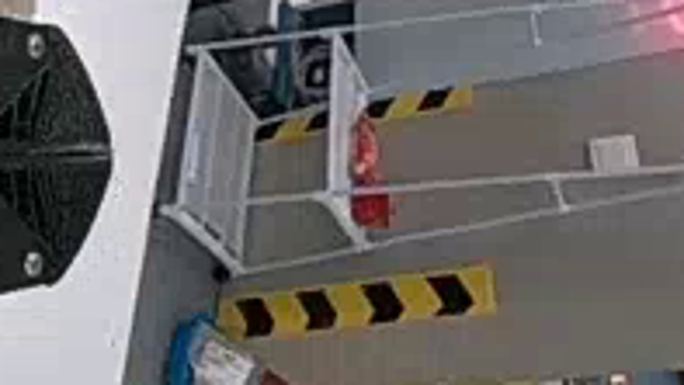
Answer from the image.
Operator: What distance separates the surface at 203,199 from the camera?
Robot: Roughly 6.9 feet from the viewpoint.
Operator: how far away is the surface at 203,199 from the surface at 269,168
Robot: Close to 1.3 feet.
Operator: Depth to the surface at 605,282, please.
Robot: Somewhere near 6.2 feet.
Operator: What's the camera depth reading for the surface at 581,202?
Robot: It's roughly 6.1 feet from the lens.
